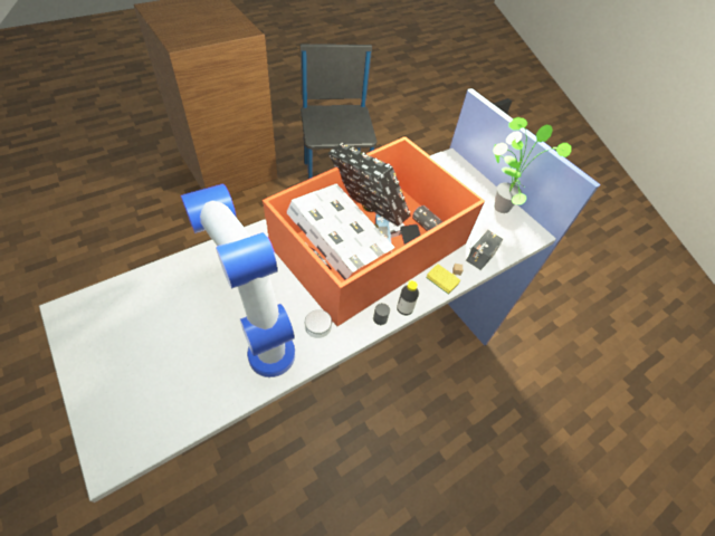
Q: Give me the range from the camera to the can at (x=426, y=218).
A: 5.1 feet
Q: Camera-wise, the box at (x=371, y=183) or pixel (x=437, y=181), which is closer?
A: The box at (x=371, y=183)
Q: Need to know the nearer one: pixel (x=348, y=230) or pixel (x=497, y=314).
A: Pixel (x=348, y=230)
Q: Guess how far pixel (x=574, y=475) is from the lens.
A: 6.4 feet
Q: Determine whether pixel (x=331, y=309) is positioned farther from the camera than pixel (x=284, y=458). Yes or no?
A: No
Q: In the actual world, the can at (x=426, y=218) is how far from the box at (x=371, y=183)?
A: 1.1 feet
